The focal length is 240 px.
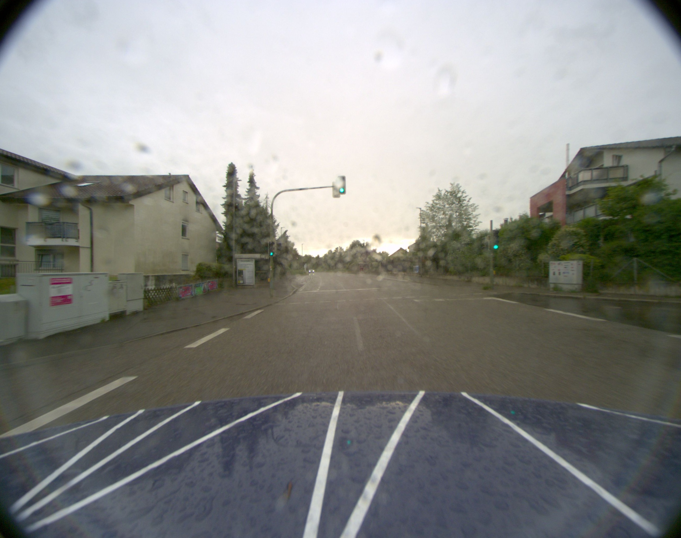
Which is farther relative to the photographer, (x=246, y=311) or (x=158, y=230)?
(x=158, y=230)

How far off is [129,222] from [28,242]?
7009mm

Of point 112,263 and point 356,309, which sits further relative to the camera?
point 112,263

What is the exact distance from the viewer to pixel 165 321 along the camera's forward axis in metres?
8.01

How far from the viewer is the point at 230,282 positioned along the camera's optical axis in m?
18.4

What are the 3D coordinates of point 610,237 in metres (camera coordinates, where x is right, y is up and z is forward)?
(13.68, 1.74, 12.16)

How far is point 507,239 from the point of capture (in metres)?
16.3

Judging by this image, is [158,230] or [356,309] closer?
[356,309]

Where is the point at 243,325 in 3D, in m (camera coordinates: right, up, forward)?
(-3.12, -1.71, 7.59)

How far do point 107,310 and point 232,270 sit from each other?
473 inches

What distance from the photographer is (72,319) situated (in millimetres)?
6485

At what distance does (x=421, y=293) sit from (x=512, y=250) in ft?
23.6

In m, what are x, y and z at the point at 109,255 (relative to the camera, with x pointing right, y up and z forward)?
(-15.09, 1.05, 15.53)

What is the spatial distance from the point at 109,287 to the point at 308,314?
6.41m

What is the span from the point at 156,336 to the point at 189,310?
3.46 m

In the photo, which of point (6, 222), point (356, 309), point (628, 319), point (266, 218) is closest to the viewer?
point (356, 309)

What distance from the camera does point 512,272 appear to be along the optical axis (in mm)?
15340

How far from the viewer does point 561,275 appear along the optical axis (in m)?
11.6

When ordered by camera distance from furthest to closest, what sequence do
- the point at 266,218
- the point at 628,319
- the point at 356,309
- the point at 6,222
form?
1. the point at 266,218
2. the point at 6,222
3. the point at 628,319
4. the point at 356,309

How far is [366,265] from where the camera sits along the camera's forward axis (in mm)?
63526

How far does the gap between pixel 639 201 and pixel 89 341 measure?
831 inches

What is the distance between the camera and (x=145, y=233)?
1650 centimetres

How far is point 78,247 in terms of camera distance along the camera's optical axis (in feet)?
48.0
